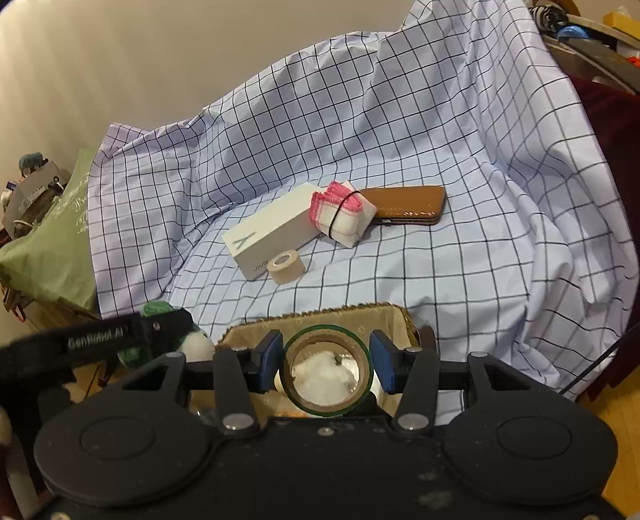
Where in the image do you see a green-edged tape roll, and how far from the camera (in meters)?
(288, 376), 0.120 meters

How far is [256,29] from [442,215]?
1.814ft

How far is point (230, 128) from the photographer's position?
1.891 feet

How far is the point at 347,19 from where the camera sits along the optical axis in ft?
1.54

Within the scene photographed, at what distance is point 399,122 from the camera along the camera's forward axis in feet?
1.72

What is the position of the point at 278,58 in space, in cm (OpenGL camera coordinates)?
(-10.8, 45.2, -53.7)

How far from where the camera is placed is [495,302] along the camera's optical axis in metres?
0.28

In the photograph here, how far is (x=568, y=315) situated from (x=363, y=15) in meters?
0.64

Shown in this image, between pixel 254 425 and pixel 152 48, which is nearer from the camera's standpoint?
pixel 254 425

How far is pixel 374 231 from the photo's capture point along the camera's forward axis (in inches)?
16.95

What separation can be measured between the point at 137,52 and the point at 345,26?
519 millimetres

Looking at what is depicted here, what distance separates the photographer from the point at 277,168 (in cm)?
64.8

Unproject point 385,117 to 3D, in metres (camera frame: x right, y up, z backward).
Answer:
(0.112, 0.290, -0.530)

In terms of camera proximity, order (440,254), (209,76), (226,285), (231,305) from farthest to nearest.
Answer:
(209,76) > (226,285) > (231,305) > (440,254)

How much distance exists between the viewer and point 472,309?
289 mm

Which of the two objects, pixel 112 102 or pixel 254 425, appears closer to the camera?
pixel 254 425

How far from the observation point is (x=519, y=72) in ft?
0.91

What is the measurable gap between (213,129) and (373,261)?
0.52m

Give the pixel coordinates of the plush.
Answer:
(158, 310)
